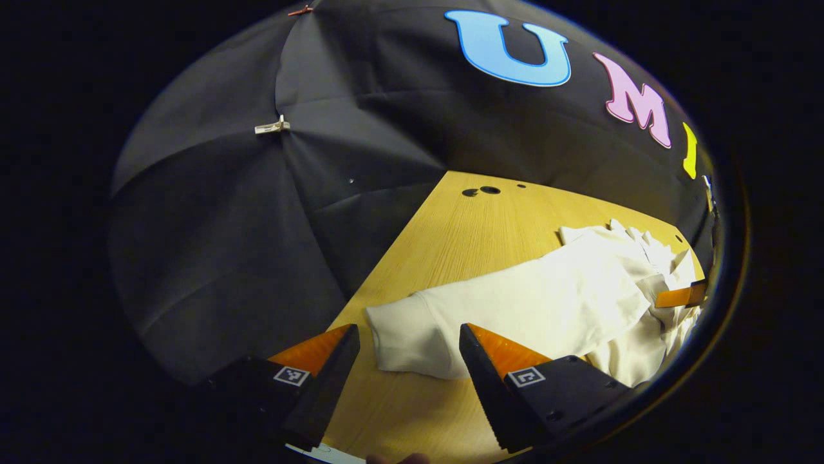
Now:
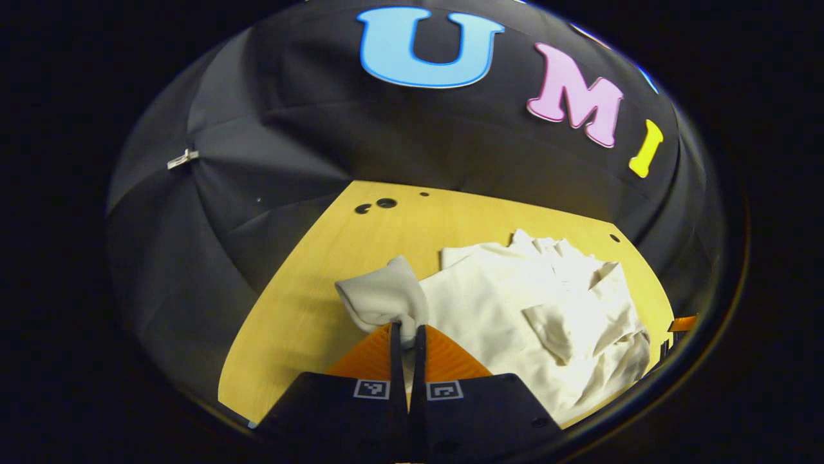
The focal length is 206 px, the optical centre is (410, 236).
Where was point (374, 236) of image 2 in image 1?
[492, 215]
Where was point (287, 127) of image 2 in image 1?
[386, 111]
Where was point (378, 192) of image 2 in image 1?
[477, 181]
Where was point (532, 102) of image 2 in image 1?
[608, 103]
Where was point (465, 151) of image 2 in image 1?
[559, 146]
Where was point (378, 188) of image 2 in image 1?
[475, 178]
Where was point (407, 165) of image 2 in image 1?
[507, 157]
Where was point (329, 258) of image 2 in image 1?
[453, 230]
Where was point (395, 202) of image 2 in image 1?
[498, 190]
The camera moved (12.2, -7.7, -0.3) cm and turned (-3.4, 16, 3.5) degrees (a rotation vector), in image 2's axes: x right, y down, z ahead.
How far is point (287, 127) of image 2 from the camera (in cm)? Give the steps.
Match in image 1: (386, 111)
Lens distortion: too large to triangulate
Estimated depth ≈ 42.0 cm
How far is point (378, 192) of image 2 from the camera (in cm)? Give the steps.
Match in image 1: (477, 181)
Lens distortion: too large to triangulate
Estimated depth ≈ 59.8 cm
